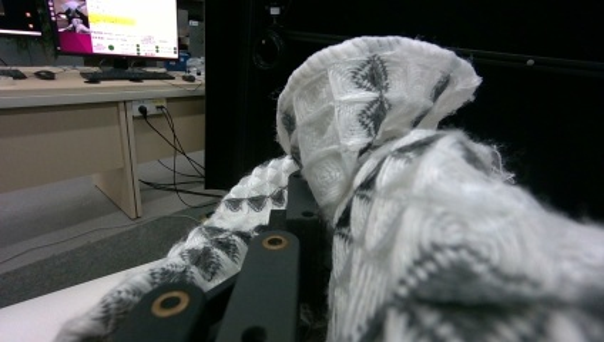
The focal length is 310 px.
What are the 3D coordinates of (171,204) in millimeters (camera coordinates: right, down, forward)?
(-782, 206, 1868)

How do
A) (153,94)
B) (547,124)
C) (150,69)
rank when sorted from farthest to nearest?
(150,69)
(153,94)
(547,124)

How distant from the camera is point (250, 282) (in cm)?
6.6

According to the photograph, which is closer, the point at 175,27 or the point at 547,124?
the point at 547,124

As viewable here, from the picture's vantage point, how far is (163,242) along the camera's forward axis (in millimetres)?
1554

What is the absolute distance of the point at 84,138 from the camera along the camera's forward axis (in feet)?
4.53

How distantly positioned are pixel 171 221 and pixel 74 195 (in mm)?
665

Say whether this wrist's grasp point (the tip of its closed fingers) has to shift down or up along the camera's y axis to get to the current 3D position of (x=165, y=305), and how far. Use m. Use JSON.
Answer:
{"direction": "down", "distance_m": 0.020}

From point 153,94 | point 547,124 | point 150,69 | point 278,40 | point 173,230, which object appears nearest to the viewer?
point 547,124

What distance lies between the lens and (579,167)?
88.7 cm

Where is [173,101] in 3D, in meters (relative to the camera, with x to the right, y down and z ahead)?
(-0.660, -0.356, 1.593)

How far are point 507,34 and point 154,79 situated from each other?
62.10 inches

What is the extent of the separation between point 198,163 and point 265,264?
183.3cm

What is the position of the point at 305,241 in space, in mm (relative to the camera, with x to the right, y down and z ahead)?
(1, 21, 92)

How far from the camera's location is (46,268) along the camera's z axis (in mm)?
1311

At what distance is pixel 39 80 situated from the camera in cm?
130.6

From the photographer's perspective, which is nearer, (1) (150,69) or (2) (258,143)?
(2) (258,143)

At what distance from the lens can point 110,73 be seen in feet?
5.18

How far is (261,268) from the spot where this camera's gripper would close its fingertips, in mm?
49

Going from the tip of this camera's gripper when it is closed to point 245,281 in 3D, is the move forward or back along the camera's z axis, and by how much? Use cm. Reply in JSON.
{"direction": "back", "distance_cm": 4.6}

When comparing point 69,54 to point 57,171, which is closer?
point 57,171

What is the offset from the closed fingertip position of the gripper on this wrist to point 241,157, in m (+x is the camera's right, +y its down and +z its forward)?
(-0.323, -0.076, 1.523)

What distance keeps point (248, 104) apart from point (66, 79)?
82.0 cm

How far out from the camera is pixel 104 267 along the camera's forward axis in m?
1.35

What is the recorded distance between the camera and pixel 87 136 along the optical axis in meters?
1.38

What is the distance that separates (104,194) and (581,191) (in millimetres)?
2268

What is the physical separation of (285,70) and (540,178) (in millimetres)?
1035
